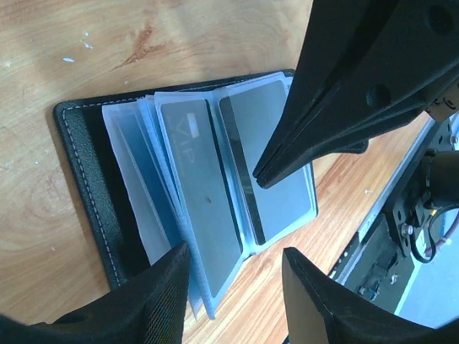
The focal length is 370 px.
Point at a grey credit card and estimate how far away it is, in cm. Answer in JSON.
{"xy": [185, 115], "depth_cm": 15.9}
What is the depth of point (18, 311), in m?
0.14
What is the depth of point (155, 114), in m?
0.14
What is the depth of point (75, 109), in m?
0.14
